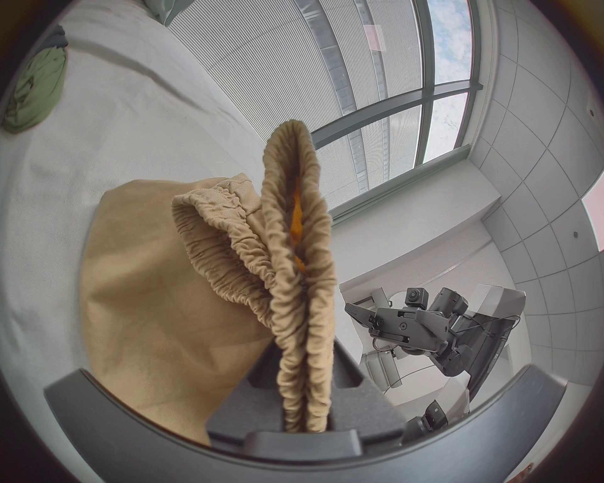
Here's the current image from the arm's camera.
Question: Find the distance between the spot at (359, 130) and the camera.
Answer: About 121.2 centimetres.

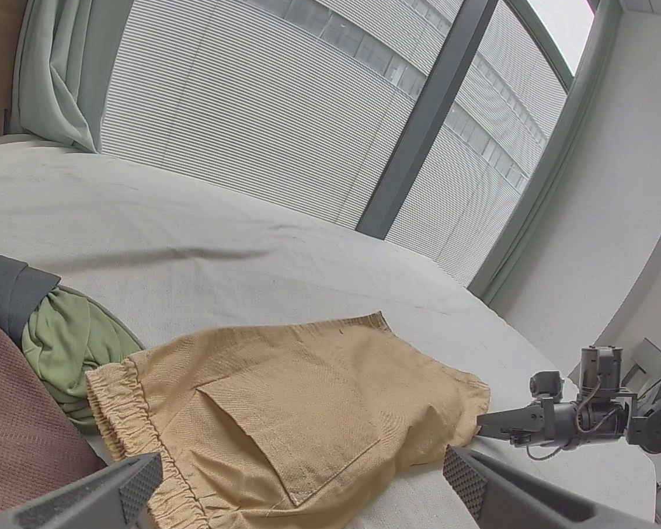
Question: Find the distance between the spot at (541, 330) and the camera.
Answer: About 174.1 centimetres.

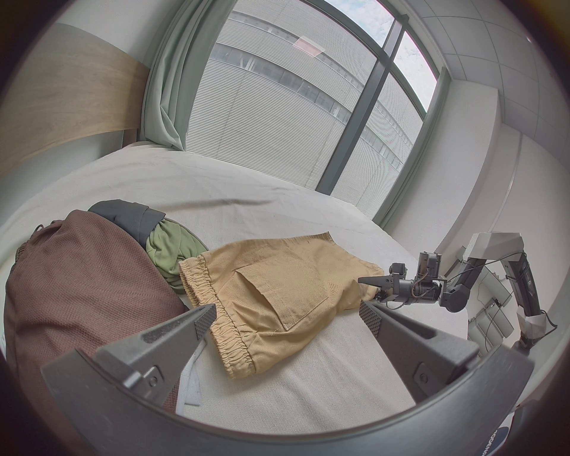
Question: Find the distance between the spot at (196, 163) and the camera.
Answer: About 69.7 centimetres.

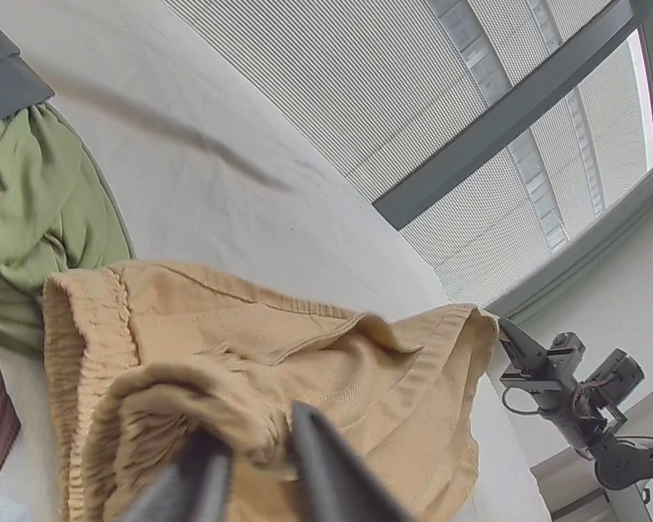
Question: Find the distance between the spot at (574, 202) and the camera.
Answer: About 174.8 centimetres.

